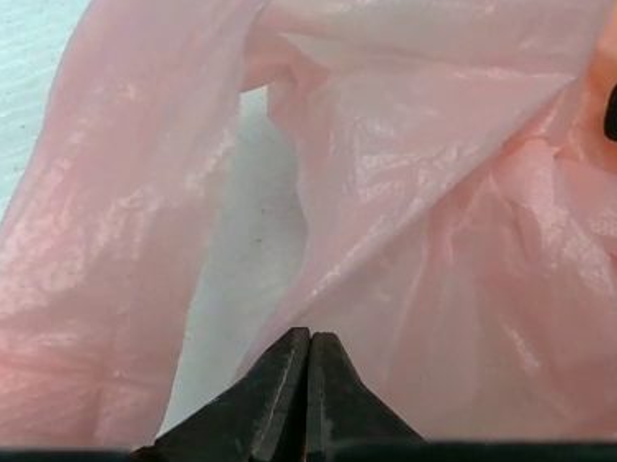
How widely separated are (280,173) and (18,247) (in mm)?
78

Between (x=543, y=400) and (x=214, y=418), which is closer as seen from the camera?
(x=214, y=418)

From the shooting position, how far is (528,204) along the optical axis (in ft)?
0.509

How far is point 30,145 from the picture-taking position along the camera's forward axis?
7.12 inches

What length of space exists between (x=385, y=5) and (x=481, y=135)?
38mm

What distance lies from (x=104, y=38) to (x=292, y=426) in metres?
0.109

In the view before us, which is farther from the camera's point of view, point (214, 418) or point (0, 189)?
point (0, 189)

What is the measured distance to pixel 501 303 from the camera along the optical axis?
0.161 m

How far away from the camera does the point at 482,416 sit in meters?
0.162

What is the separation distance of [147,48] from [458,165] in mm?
77

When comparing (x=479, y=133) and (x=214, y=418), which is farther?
(x=479, y=133)

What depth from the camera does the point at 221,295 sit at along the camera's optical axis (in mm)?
180

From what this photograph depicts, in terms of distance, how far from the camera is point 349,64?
158mm

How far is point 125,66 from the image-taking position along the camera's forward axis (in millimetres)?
152

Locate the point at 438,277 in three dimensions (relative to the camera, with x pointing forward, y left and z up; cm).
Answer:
(16.3, -3.3, -1.2)

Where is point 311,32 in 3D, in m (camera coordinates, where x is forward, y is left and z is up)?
(0.156, -0.001, 0.047)

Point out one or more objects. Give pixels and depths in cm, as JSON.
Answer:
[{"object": "bag", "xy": [440, 196], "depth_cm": 15.1}]

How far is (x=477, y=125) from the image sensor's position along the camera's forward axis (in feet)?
0.502
